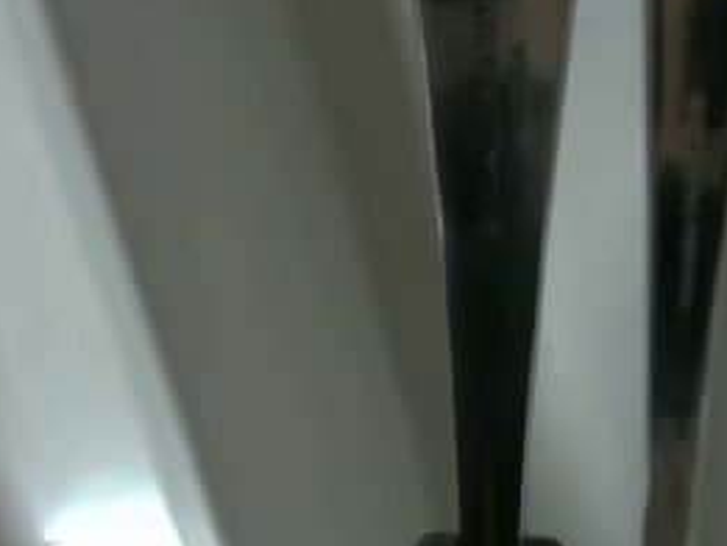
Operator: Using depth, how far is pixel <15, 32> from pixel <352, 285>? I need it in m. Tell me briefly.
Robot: 0.068 m or so.
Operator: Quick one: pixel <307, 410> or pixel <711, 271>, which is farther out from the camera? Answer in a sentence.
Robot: Pixel <307, 410> lies farther out.
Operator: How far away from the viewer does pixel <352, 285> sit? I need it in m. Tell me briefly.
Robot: Estimated at 0.149 m.
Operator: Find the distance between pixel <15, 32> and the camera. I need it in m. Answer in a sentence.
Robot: I'd say 0.153 m.
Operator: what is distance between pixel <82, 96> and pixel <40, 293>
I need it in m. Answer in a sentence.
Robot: The distance is about 0.036 m.
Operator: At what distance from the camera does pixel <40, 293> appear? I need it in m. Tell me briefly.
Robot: About 0.166 m.
